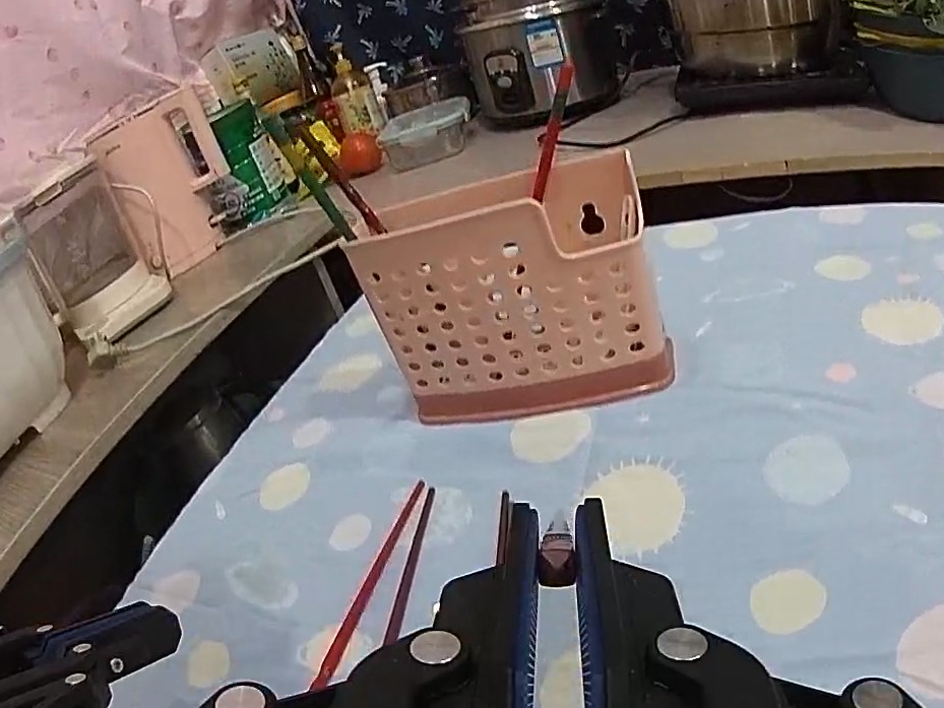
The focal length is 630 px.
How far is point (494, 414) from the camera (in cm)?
42.9
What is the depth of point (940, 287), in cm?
41.3
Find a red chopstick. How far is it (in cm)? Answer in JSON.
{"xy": [370, 582], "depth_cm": 33.5}
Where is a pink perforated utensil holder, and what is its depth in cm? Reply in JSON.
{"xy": [511, 307], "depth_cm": 38.3}
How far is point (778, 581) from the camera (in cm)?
26.7
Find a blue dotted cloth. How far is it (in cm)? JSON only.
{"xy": [895, 467], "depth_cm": 29.5}
